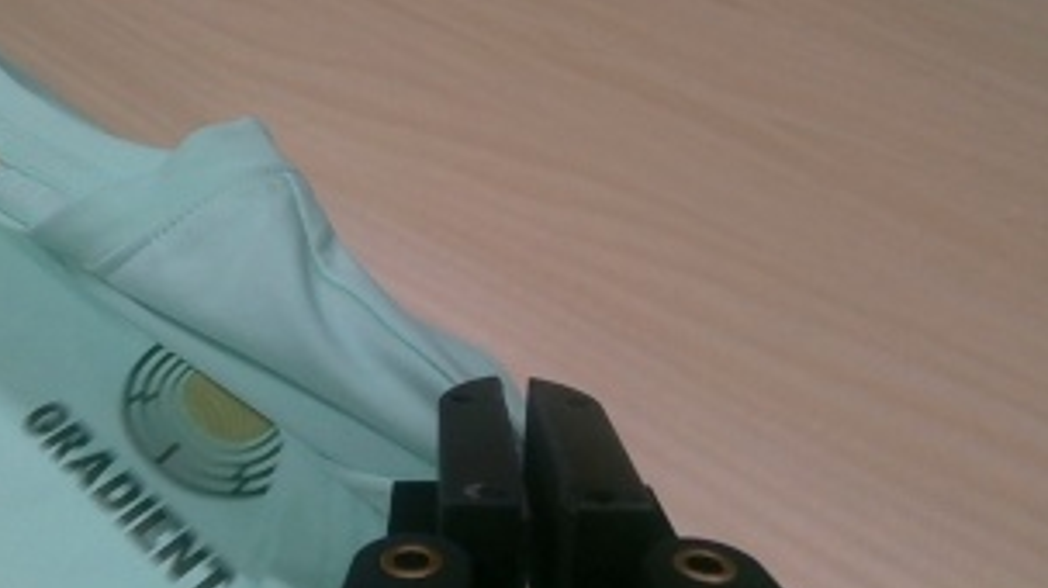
**How wide is the logo at (209,441), for grasping purposes?**
about 0.022 m

**Tell me how far into the scene the logo at (209,441) sits, measured from the camera.**
about 0.165 m

